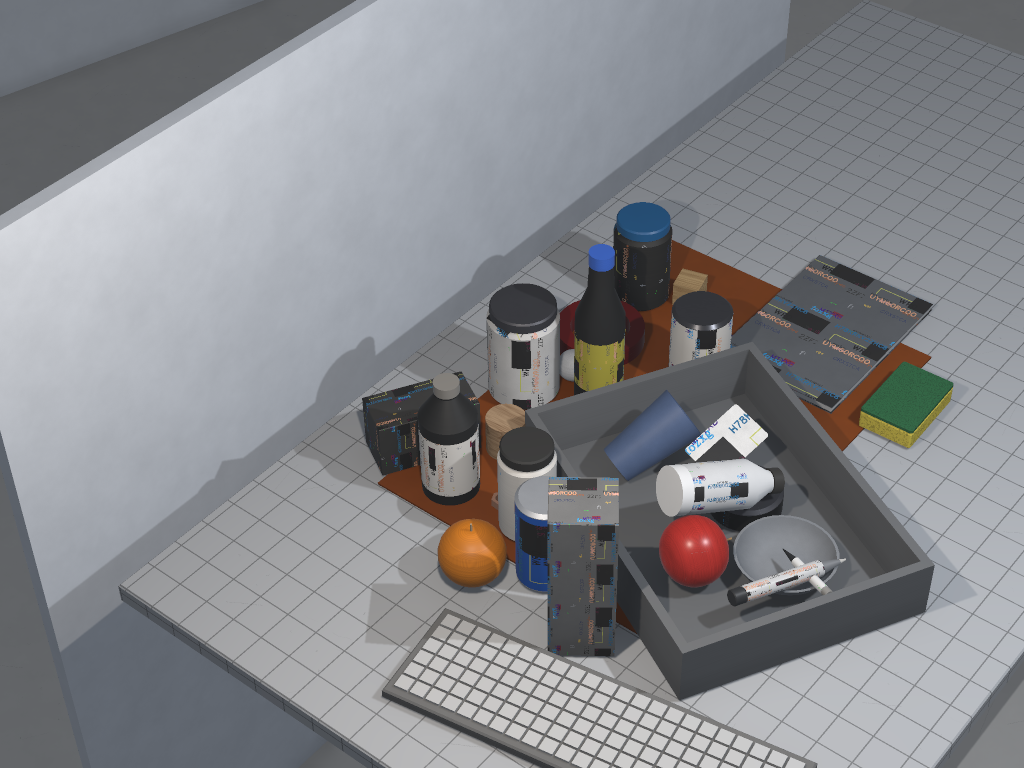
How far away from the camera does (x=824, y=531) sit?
6.818ft

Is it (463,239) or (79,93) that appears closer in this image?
(463,239)

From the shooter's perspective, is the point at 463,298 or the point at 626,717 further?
the point at 463,298

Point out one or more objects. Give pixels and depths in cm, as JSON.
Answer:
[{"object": "keyboard", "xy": [560, 707], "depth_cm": 192.3}, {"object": "marker", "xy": [780, 581], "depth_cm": 199.9}]

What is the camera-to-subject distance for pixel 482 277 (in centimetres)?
270.1

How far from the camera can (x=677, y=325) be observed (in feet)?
7.354

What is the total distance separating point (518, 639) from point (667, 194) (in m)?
0.847

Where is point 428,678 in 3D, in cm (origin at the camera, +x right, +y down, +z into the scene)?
(-8.7, 30.8, 195.2)

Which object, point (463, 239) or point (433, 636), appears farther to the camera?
point (463, 239)

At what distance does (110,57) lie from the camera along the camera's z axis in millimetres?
4413

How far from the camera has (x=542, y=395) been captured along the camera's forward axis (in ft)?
7.437

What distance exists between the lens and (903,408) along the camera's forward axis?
2.229 metres

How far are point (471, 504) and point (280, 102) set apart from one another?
51.9cm

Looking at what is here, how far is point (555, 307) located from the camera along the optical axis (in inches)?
87.18

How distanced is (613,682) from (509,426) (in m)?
0.371

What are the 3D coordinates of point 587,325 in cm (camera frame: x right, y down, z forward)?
(8.8, -6.8, 217.9)

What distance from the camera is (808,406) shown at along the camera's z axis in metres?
2.279

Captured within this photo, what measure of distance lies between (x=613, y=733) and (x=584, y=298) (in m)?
0.535
